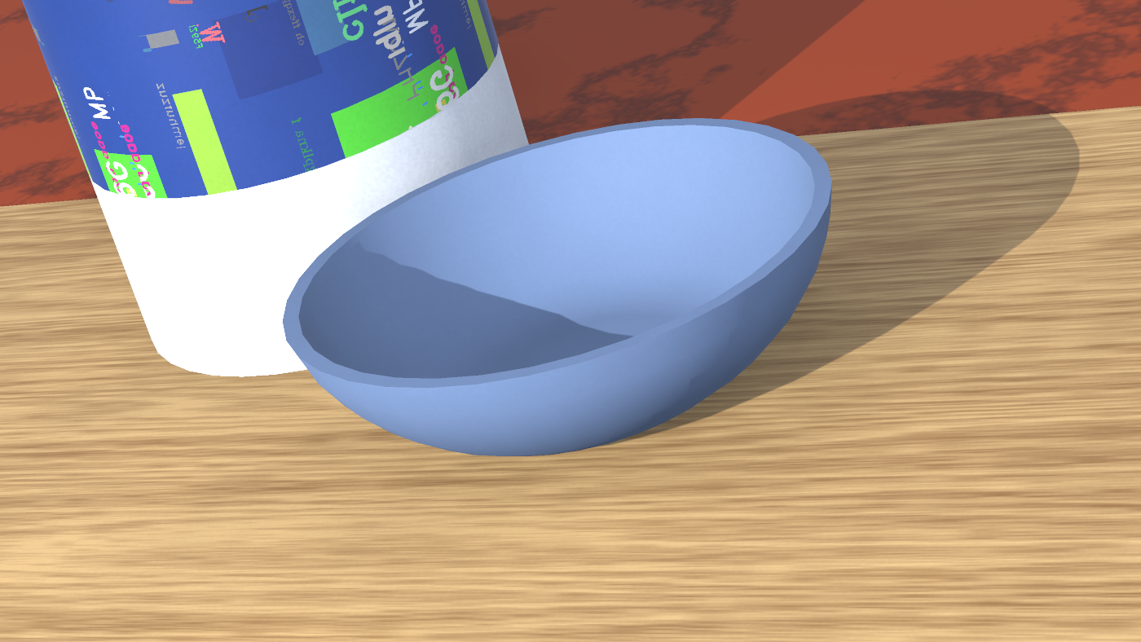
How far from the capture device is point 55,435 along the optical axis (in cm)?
52.4

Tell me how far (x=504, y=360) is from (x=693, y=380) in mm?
64

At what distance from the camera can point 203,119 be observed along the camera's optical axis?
1.631 feet

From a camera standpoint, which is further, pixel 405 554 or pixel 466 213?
pixel 466 213

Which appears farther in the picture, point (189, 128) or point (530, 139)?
point (530, 139)

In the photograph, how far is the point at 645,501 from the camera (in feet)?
1.433

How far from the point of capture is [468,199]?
509mm

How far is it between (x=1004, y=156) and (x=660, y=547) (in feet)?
0.458

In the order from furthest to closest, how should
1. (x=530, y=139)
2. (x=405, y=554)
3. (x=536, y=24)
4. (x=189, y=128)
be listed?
(x=536, y=24) > (x=530, y=139) > (x=189, y=128) > (x=405, y=554)

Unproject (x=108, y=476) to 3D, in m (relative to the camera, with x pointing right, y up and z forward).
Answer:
(-0.088, -0.029, 0.501)

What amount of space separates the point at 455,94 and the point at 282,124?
0.037 meters

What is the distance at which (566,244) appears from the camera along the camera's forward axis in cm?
50.9

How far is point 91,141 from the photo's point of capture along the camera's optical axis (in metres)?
0.517

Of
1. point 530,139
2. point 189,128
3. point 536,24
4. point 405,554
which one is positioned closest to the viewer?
point 405,554

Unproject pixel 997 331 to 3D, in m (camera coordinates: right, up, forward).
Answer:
(0.074, -0.002, 0.457)

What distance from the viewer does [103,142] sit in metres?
0.513

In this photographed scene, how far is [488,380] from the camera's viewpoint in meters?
0.425

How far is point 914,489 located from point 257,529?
4.72 inches

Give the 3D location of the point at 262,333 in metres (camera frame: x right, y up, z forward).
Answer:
(-0.061, -0.002, 0.517)

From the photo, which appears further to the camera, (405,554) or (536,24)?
(536,24)

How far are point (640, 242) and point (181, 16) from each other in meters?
0.096

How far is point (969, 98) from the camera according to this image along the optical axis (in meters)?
0.555

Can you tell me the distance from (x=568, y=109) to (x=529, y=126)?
1.0cm
